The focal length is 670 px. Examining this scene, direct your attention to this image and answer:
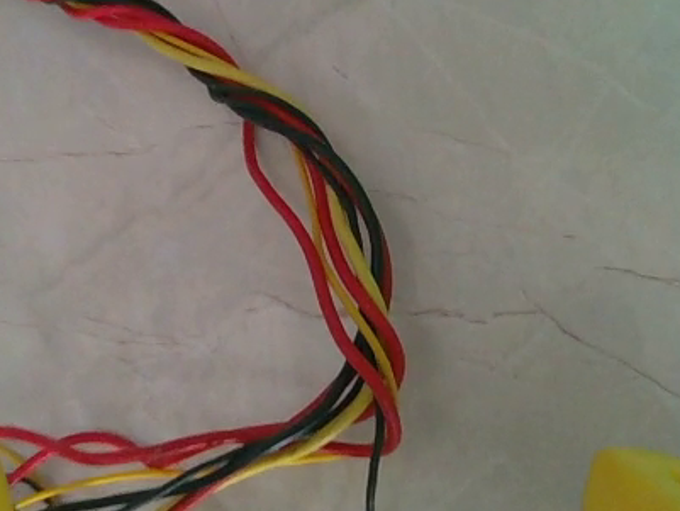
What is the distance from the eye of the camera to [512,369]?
150 mm

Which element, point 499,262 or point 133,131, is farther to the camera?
point 133,131

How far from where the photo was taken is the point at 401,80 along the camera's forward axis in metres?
0.164

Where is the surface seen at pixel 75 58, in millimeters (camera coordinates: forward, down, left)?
(197, -61, 81)

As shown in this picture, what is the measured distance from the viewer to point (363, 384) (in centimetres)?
14.2

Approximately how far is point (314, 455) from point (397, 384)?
0.088 ft

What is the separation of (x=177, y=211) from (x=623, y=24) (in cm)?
11.7

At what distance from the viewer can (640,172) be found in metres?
0.146

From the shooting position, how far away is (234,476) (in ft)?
0.475

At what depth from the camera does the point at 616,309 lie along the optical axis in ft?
0.475

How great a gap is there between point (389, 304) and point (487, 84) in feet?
0.186

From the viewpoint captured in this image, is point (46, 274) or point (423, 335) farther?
point (46, 274)

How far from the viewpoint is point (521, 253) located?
15.2 cm

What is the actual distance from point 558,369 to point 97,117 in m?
0.142

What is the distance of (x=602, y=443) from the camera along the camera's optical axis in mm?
143

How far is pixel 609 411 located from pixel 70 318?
0.460 ft

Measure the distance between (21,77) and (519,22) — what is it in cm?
15.0

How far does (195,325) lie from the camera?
174 mm

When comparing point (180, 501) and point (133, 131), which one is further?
point (133, 131)

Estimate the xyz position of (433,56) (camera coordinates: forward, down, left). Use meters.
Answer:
(0.163, -0.048, -0.022)

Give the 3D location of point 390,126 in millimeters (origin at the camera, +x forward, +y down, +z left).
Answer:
(164, -32, -12)
